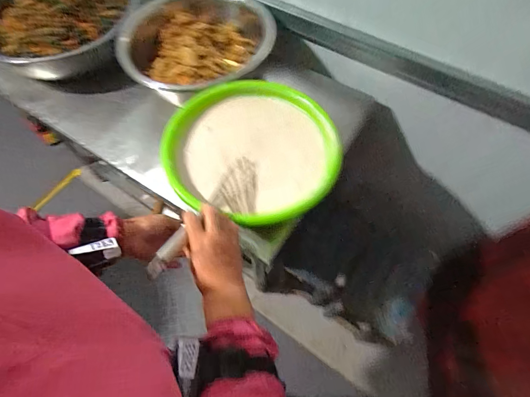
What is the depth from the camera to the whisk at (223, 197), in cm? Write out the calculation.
Opposite edges: (253, 162), (154, 278)
True size parallel to the image plane ~ 27.3 cm
Apparent size = sqrt((253 - 154)**2 + (278 - 162)**2) = 153 px
Focal length ~ 310 px
Distance from the camera = focal length * true size / apparent size = 310 * 27.3 / 153 = 55.3 cm
